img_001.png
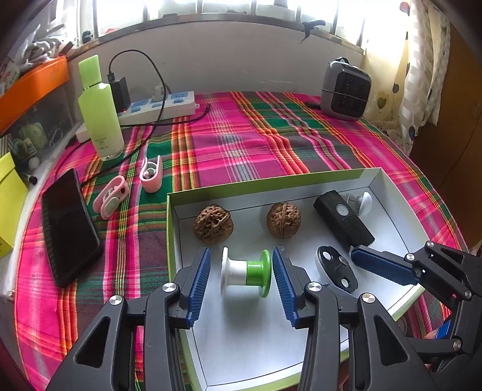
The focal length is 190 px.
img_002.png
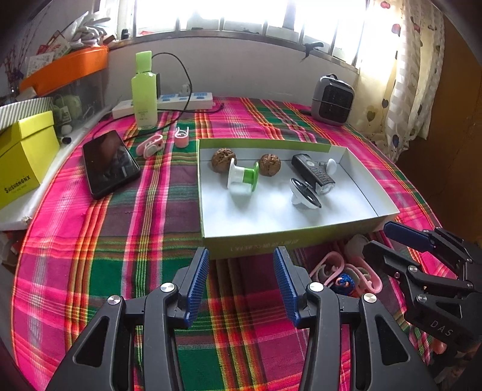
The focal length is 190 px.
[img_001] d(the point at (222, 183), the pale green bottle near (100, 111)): 18.8 cm
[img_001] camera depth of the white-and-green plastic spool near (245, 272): 10.7 cm
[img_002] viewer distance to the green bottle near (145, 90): 24.8 cm
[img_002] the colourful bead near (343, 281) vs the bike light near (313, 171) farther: the bike light
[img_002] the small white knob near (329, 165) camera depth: 24.3 cm
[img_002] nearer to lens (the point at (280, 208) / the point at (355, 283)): the point at (355, 283)
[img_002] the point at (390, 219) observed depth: 17.8 cm
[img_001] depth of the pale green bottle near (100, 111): 16.1 cm
